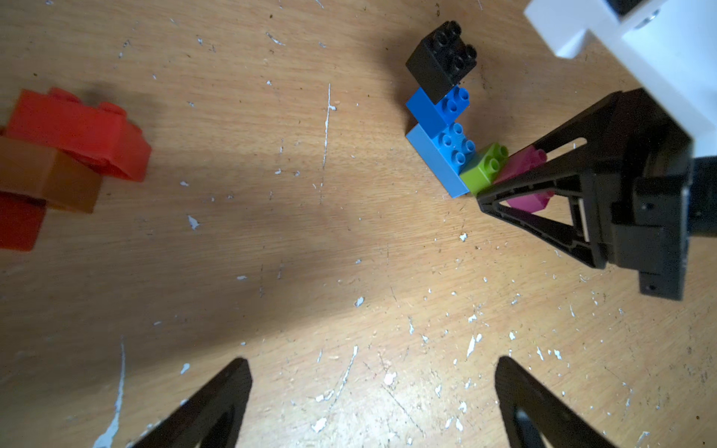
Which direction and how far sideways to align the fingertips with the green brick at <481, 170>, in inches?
Right 3.2in
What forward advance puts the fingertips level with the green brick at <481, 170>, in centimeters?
11.3cm
